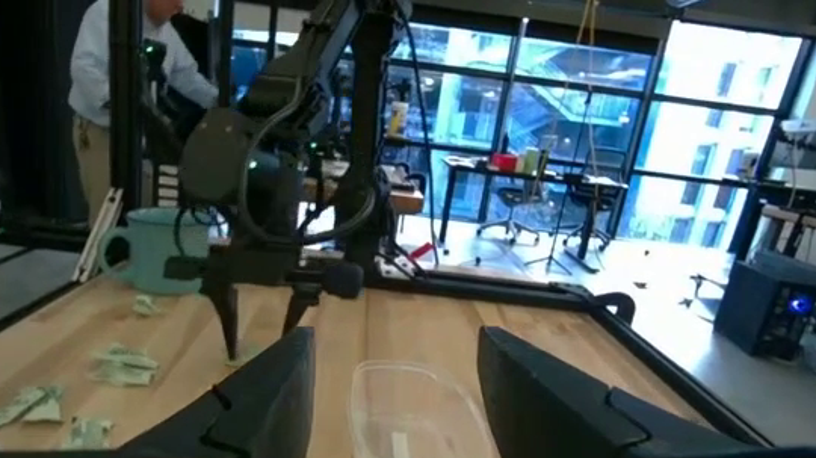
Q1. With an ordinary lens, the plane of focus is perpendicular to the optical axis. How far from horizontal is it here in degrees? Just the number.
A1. 77

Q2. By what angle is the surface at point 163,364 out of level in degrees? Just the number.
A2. 0

